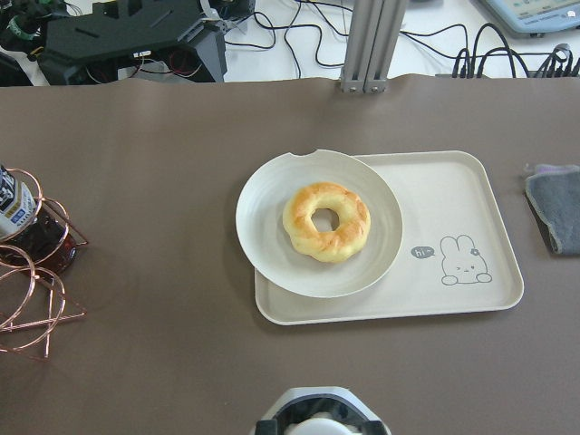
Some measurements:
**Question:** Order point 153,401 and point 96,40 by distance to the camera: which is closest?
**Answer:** point 153,401

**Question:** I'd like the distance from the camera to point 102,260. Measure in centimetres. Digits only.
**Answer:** 51

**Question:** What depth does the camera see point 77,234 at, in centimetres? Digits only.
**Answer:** 52

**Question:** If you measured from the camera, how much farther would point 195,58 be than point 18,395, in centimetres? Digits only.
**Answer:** 30

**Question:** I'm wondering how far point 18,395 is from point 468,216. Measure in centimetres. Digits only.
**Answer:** 55

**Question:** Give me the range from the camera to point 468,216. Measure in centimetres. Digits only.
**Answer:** 54

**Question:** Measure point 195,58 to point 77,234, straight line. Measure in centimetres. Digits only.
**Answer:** 38

